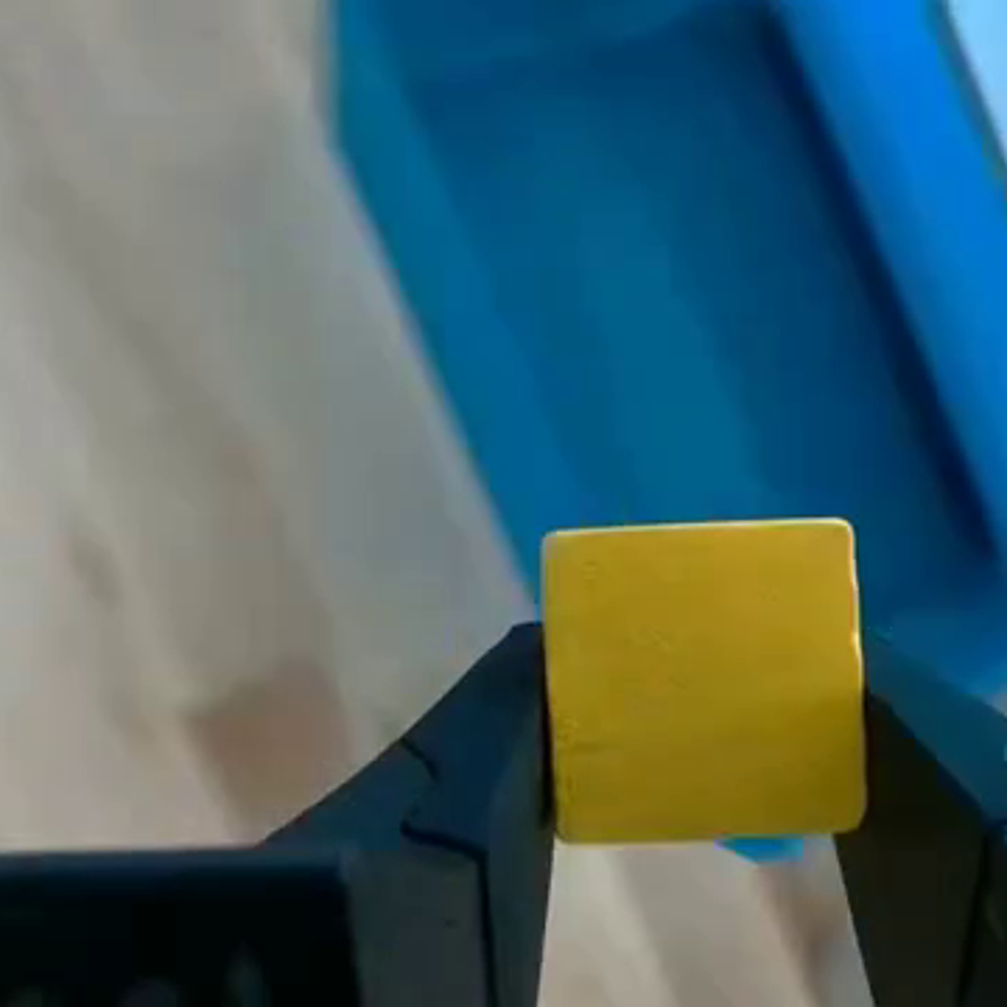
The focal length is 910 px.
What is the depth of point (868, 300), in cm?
34.7
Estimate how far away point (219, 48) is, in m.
0.259
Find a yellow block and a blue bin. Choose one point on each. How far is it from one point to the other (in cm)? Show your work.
Yellow block: at (700, 613), depth: about 8.5 cm
Blue bin: at (681, 183), depth: about 32.5 cm
Gap in the image plane: about 12.7 cm
Depth gap = 32.5 - 8.5 = 24.0 cm
Straight-line distance = sqrt(gap in the image plane^2 + depth gap^2) = sqrt(12.7^2 + 24.0^2) = 27.2 cm
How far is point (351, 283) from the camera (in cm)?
26.8
